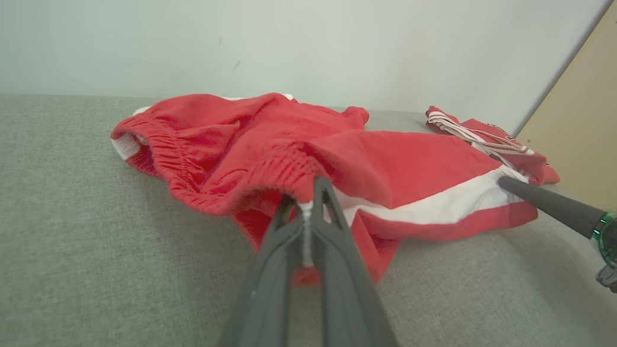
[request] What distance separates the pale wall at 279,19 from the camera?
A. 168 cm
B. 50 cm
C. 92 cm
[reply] B
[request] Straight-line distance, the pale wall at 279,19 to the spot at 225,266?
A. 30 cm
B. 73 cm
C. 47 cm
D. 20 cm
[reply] C
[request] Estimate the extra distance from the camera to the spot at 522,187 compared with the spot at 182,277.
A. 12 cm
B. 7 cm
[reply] A
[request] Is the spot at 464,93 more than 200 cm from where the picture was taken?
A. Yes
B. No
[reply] B
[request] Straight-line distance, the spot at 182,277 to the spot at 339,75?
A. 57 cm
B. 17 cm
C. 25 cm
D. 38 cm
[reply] A
